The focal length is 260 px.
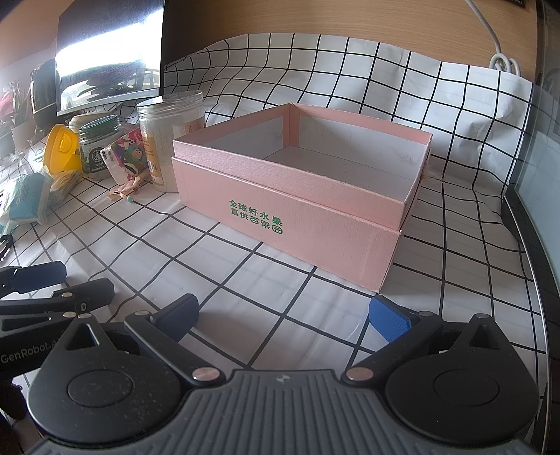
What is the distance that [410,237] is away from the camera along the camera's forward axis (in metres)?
0.198

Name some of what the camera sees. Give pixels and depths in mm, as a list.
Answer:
- pink box (290, 200): 145 mm

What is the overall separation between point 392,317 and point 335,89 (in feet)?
1.127

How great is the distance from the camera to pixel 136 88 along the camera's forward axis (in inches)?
14.82

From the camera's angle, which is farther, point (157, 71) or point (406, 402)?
point (157, 71)

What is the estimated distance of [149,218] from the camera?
22.3 cm

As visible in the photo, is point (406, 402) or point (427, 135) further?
point (427, 135)

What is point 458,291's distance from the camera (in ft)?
0.495

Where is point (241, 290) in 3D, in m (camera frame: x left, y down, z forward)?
(0.025, 0.034, 0.160)

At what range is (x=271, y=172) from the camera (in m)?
0.144

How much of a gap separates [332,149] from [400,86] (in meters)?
0.139

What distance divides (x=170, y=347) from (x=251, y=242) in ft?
0.430

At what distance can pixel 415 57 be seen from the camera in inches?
10.23

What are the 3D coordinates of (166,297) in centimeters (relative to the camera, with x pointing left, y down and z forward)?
(7.1, 3.8, 14.7)

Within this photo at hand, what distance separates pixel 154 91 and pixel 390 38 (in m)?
0.377

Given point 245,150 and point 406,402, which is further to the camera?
point 245,150

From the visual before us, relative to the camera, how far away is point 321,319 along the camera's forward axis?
143mm

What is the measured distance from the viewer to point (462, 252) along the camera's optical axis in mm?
182
